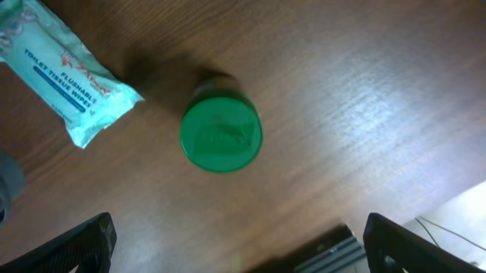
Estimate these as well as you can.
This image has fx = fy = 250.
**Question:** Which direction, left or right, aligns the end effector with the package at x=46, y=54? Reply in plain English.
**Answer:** For alignment with the package at x=46, y=54, the direction of travel is left.

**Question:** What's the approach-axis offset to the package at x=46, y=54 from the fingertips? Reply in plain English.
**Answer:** The approach depth from the fingertips to the package at x=46, y=54 is about 137mm.

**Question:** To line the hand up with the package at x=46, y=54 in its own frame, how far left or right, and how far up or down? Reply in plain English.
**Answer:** The in-plane displacement from the gripper axis to the package at x=46, y=54 amounts to 160mm to the left and 49mm up.

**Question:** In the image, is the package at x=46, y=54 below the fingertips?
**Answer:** No.

